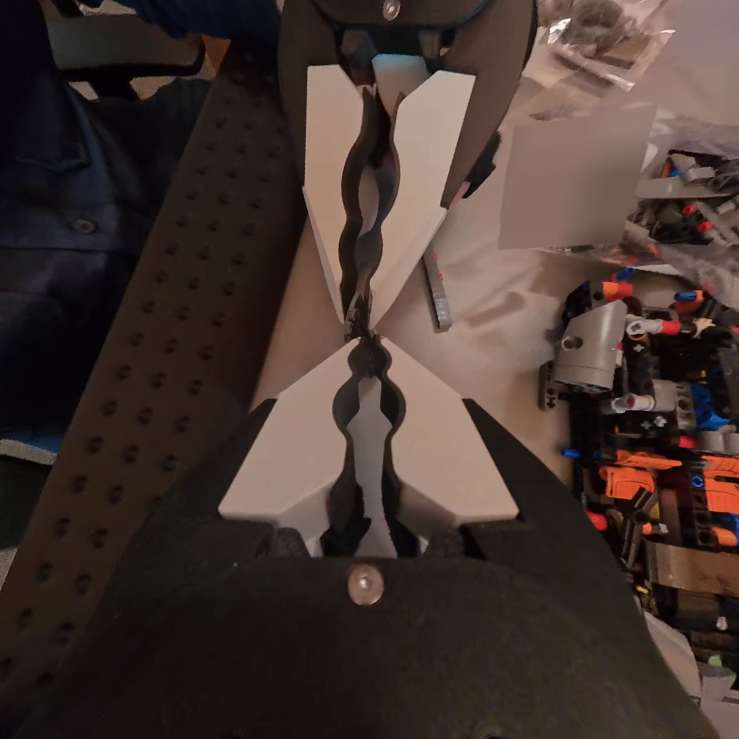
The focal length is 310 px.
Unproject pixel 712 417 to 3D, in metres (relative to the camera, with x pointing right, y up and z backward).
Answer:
(0.144, -0.020, -0.131)

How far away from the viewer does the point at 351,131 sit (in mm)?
124

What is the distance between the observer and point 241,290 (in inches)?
7.78

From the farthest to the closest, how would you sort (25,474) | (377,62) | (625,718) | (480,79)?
1. (25,474)
2. (377,62)
3. (480,79)
4. (625,718)

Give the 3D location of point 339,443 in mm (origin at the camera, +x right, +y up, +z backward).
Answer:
(-8, -19, -79)

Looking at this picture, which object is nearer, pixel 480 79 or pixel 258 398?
pixel 480 79

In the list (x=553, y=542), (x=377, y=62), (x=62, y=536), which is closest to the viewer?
(x=553, y=542)

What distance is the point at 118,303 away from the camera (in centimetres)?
24.5

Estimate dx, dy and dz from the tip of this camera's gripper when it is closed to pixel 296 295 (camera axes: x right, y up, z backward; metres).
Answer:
(-0.051, 0.037, -0.064)

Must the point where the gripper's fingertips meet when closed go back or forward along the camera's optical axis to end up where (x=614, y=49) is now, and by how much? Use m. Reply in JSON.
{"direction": "forward", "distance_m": 0.048}

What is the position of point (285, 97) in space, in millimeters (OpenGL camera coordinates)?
(-35, 112, -127)

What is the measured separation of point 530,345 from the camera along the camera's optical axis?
20.0 centimetres

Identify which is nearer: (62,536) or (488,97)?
(488,97)

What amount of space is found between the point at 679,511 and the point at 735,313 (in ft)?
0.321

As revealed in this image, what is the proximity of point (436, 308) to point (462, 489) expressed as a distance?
0.495 ft

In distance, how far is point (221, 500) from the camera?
0.066 metres

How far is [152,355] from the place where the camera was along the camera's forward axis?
18.8 cm

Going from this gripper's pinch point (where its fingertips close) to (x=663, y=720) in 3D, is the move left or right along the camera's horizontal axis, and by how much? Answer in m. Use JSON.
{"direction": "right", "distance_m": 0.036}

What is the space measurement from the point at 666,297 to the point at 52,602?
394 mm

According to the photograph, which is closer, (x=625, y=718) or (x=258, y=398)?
(x=625, y=718)

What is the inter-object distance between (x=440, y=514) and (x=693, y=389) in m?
0.152

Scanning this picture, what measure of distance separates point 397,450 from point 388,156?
15.7 cm

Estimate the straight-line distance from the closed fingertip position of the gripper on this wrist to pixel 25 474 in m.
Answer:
0.355

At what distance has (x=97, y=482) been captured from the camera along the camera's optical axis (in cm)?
17.1

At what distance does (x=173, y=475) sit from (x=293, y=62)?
0.201 metres

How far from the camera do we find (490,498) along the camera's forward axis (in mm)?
67

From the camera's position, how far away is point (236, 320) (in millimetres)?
193
